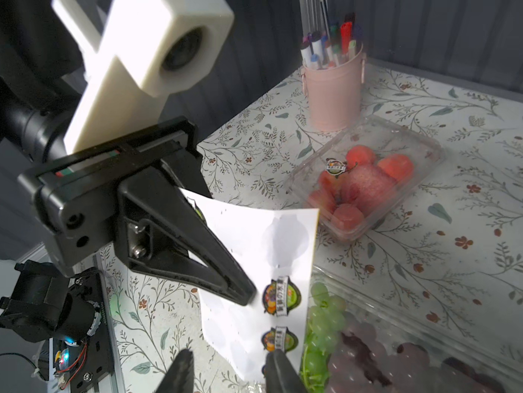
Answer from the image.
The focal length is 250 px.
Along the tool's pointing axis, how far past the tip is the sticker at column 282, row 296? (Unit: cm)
2.2cm
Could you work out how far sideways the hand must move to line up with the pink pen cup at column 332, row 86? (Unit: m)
right by 0.163m
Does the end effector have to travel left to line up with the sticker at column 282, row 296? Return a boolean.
false
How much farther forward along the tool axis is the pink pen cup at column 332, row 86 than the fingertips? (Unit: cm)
41.0cm
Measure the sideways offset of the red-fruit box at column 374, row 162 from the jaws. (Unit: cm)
right by 20.5cm
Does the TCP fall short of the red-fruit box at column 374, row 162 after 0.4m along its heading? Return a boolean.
false
